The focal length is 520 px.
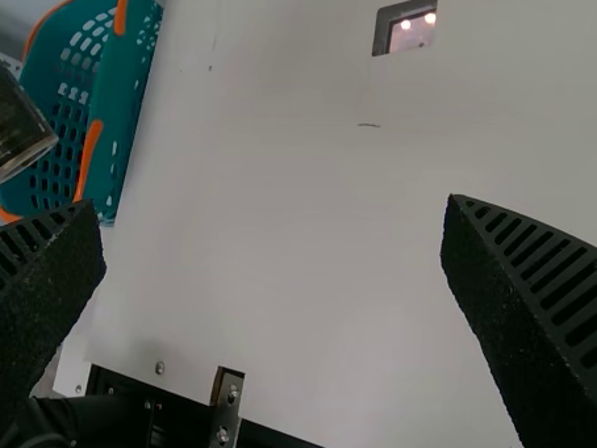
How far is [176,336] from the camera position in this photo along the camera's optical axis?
57.4cm

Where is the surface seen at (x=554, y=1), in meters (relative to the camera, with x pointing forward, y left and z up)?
(0.395, -0.199, 0.173)

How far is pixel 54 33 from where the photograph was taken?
34.37 inches

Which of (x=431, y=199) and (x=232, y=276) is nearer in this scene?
(x=431, y=199)

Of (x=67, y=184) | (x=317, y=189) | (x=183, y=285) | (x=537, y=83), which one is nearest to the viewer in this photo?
(x=537, y=83)

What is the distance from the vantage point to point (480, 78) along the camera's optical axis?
41.9 centimetres

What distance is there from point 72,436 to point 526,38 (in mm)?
548

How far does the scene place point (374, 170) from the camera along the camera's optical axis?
0.463 meters

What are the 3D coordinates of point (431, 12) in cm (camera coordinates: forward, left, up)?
(46.2, -12.1, 19.1)

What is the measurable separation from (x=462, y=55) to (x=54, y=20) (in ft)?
2.371

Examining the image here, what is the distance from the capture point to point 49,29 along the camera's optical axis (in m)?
0.867

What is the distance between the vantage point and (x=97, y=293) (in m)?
0.688

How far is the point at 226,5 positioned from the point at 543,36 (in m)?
0.401

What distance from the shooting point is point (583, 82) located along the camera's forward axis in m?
0.369

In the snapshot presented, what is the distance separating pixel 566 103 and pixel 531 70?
40 millimetres

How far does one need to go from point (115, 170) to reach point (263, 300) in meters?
0.316

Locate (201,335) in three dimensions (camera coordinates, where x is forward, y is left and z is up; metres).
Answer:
(0.550, 0.102, -0.119)

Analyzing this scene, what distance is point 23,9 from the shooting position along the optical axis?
1.142 meters

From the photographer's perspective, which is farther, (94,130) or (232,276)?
(94,130)

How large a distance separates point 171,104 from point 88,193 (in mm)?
159

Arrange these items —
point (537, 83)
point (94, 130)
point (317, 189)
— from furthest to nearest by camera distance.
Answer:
point (94, 130)
point (317, 189)
point (537, 83)

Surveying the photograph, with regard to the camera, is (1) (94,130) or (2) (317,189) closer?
(2) (317,189)

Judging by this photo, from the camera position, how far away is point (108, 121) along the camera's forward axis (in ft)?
2.214
